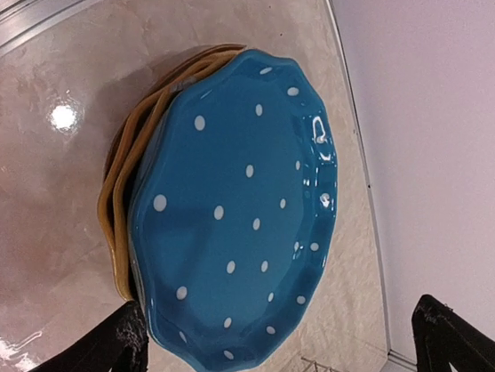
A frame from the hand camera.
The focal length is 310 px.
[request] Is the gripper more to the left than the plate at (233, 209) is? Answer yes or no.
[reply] No
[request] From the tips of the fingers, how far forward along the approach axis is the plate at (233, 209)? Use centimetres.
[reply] 8.3 centimetres
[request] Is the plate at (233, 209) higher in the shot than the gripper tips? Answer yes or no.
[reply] Yes
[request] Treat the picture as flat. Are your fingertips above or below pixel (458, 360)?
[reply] Above
